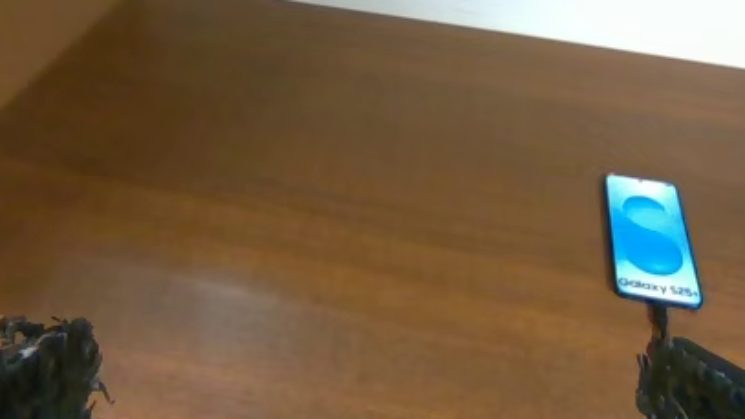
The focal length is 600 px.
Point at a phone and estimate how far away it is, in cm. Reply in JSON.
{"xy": [658, 279], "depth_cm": 54.2}
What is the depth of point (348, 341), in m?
0.490
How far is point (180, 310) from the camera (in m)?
0.503
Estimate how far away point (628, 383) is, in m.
0.473
